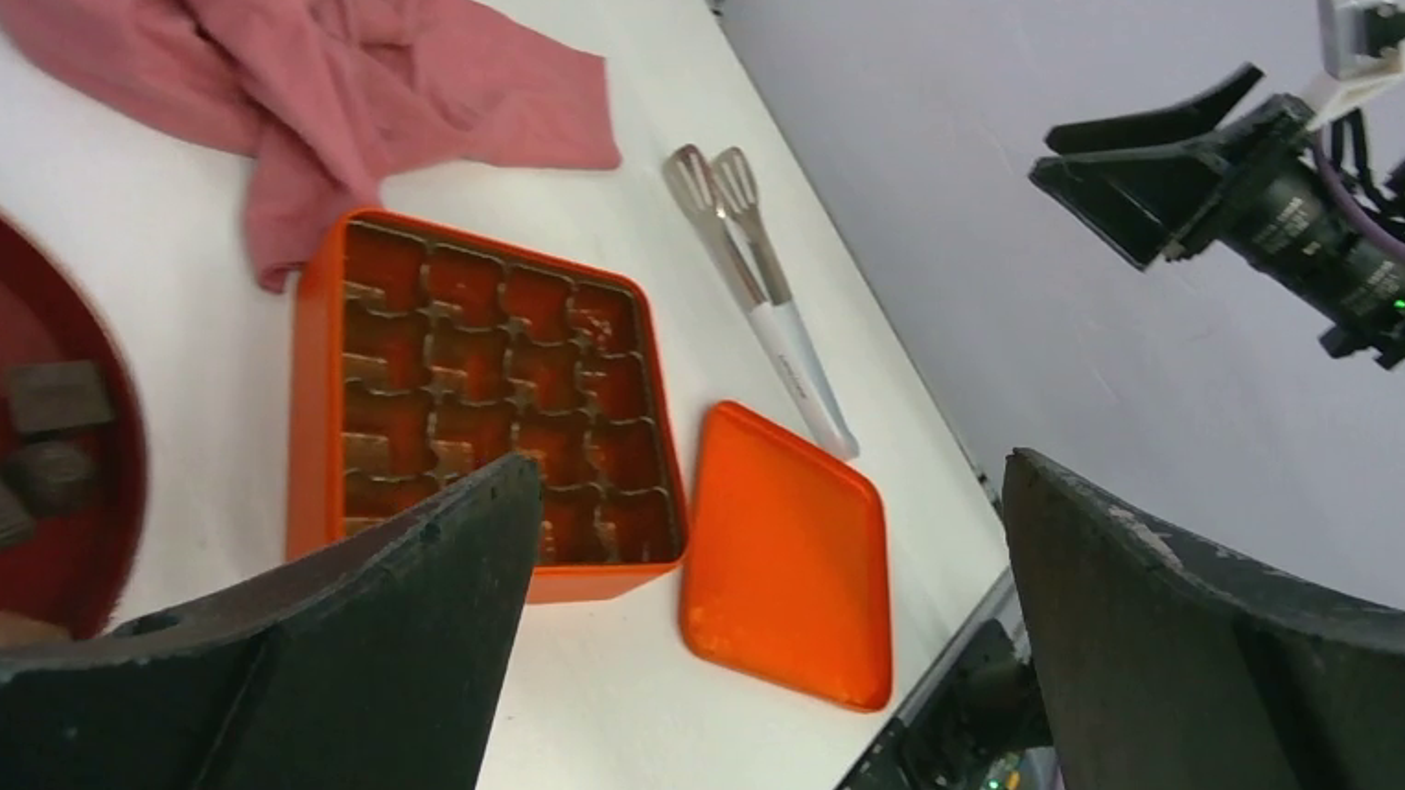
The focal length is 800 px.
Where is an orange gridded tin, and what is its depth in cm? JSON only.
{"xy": [476, 350], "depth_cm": 41.4}
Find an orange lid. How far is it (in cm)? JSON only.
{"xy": [785, 593], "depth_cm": 54.1}
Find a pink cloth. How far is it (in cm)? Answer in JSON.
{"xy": [356, 78], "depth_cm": 44.4}
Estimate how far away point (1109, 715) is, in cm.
10.0
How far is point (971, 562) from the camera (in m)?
0.73
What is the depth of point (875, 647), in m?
0.58
